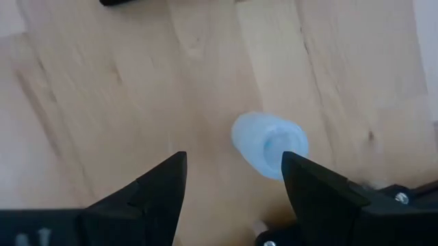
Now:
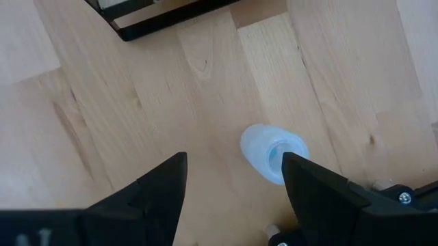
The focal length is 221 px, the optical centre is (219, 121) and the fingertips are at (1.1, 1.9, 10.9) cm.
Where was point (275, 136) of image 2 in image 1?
[272, 125]
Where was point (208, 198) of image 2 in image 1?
[193, 190]
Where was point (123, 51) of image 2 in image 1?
[102, 17]
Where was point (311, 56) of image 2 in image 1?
[314, 41]
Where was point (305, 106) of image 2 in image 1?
[304, 94]
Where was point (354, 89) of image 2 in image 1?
[357, 80]
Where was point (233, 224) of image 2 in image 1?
[217, 219]
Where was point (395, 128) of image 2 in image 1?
[395, 125]
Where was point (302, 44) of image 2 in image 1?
[306, 28]
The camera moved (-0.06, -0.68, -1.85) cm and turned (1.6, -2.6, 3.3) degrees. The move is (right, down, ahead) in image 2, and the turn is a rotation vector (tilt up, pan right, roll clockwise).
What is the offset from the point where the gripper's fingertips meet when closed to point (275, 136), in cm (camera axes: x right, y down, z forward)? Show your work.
Match in image 1: (272, 125)
Lens distortion: small
With the camera's turn undone = (272, 125) rotated by (-1.6, 2.6, -3.3) degrees = (283, 128)
Shift in x = 283 - 275 = 8 px, too small to triangulate
Estimated depth ≈ 13.9 cm
Right of the camera = (x - centre x) × depth / focal length = (275 - 219) × 13.9 / 221 = 3.5 cm
Down from the camera = (y - centre y) × depth / focal length = (136 - 121) × 13.9 / 221 = 0.9 cm
Offset = (right, down, depth) - fingertips = (3.5, 0.9, 13.9) - (1.1, 1.9, 10.9) = (2.4, -1.0, 3.0) cm
Is that point where the fingertips would close? no
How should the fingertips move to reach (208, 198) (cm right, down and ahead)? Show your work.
Match in image 1: (193, 190)
Lens distortion: small
With the camera's turn undone = (193, 190) rotated by (-1.6, 2.6, -3.3) degrees = (207, 198)
Shift in x = 207 - 208 = -1 px, too small to triangulate
Estimated depth ≈ 19.0 cm
Right of the camera = (x - centre x) × depth / focal length = (208 - 219) × 19.0 / 221 = -0.9 cm
Down from the camera = (y - centre y) × depth / focal length = (198 - 121) × 19.0 / 221 = 6.6 cm
Offset = (right, down, depth) - fingertips = (-0.9, 6.6, 19.0) - (1.1, 1.9, 10.9) = (-2.0, 4.7, 8.1) cm
Is that point where the fingertips would close? no
